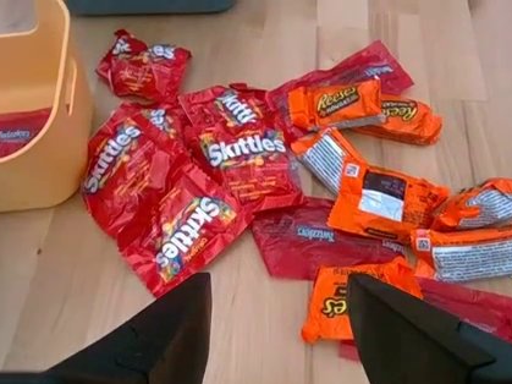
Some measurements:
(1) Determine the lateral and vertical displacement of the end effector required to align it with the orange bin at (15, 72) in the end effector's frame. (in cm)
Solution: left by 20.0cm and up by 6.2cm
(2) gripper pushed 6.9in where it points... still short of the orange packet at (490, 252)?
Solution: nope
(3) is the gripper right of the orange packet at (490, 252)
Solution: nope
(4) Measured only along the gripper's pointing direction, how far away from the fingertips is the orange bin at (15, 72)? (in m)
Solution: 0.245m
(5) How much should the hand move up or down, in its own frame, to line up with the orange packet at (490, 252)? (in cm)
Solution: down by 4.6cm
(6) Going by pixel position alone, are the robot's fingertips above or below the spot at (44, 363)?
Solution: above
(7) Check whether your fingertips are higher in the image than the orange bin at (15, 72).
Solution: nope
